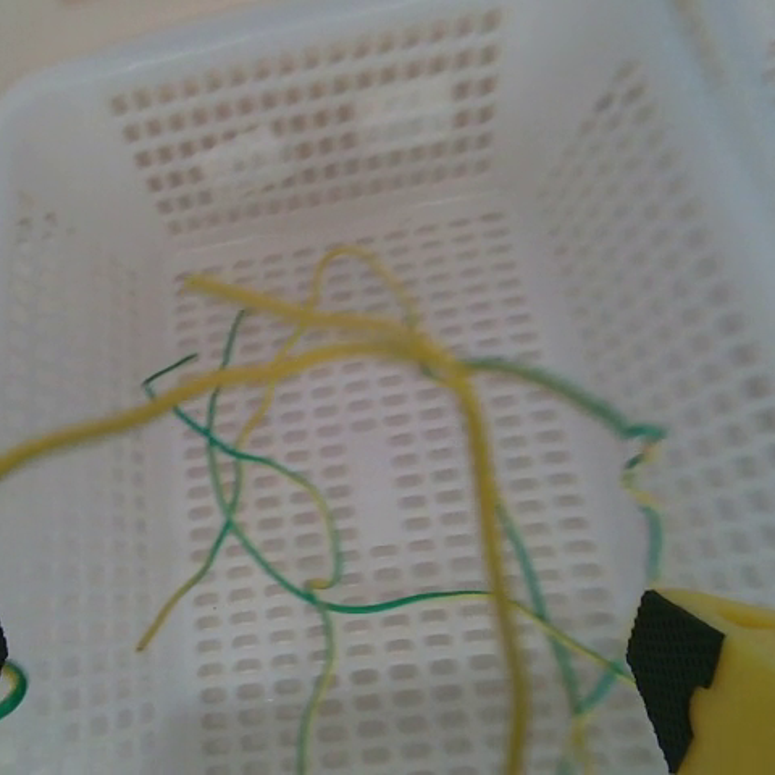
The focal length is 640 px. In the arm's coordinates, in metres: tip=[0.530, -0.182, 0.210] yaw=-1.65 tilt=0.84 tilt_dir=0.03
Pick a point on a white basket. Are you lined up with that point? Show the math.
White basket: at (535, 165)
Spot straight below the gripper: (369, 637)
Error right in the picture ≈ 0.087 m
Error up in the picture ≈ 0.200 m
Picture right, in the arm's axes = (cos(yaw), sin(yaw)) = (cos(-1.65), sin(-1.65)) = (-0.079, -0.997)
Picture up, in the arm's axes = (-sin(yaw), cos(yaw)) = (0.997, -0.079)
Move = error right · picture right + error up · picture up = 0.087 · (-0.079, -0.997) + 0.200 · (0.997, -0.079) = (0.193, -0.103) m
New position = tip + move = (0.530, -0.182) + (0.193, -0.103) = (0.723, -0.285) m
Distance to move = √(0.193² + (-0.103)²) = 0.219 m
Lined up (within 0.02 m)? 0.219 ≥ 0.02, so no
